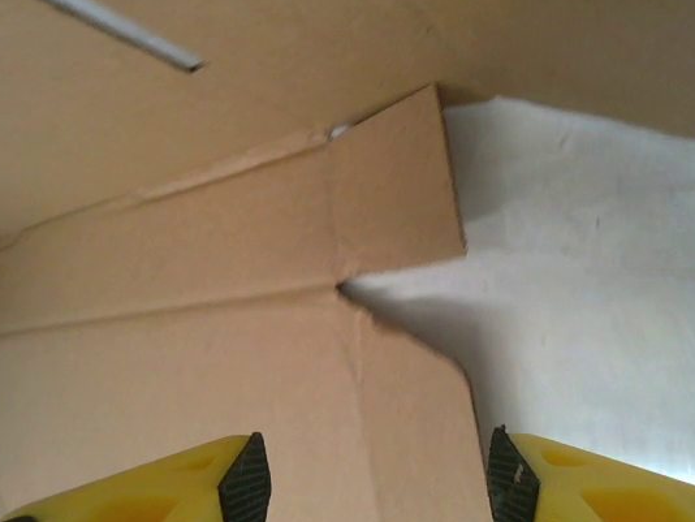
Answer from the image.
depth from camera for the point at (365, 307)
Answer:
~17 cm.
farther from camera: the point at (470, 451) or the point at (565, 237)?
Answer:
The point at (470, 451).
Distance of the point at (111, 116) from camera < 19 cm? (yes/no)
Answer:
Yes.
Need to know the nearer one: the point at (352, 154) or the point at (231, 39).
Answer:
The point at (231, 39).
